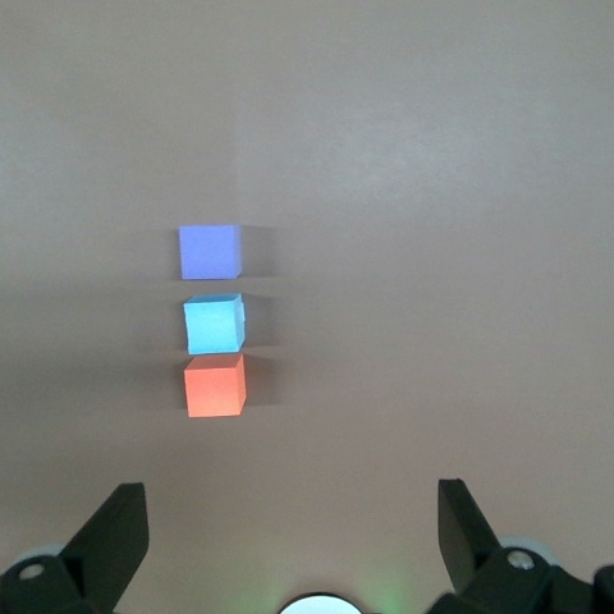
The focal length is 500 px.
Tell me how much farther the gripper must advance to line up with the orange block near 212,376. Answer in a sentence.

To be level with the orange block near 212,376, the gripper must still advance 42.2 cm.

Lining up with the sky-blue block near 215,316 — what's the left/right and up/down move for the gripper? Answer in a sentence.

Centering the claw on the sky-blue block near 215,316 means moving it 11.5 cm left and 0.2 cm up.

Gripper needs to go left or right to reach the orange block near 212,376? Answer in a sentence.

Compared with the jaws, the orange block near 212,376 is off to the left.

Tool tip moves 23 cm along its heading. Still short of the sky-blue block near 215,316 afterwards? Write 1 for yes and 0 for no.

1

